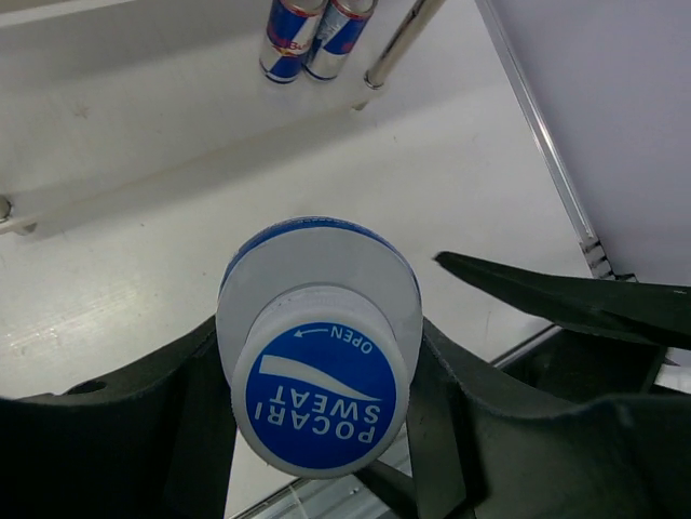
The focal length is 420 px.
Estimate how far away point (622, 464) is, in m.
0.036
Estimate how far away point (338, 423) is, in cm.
8.1
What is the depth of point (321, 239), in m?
0.104
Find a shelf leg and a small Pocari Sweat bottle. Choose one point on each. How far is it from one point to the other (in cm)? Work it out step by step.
Shelf leg: pixel (392, 56), depth ~ 51.6 cm
Small Pocari Sweat bottle: pixel (320, 314), depth ~ 7.8 cm
Offset in the image plane ~ 26.9 cm
Depth offset = 51.6 - 7.8 = 43.8 cm
Distance = sqrt(offset in the image plane**2 + depth offset**2) = sqrt(26.9**2 + 43.8**2) = 51.4 cm
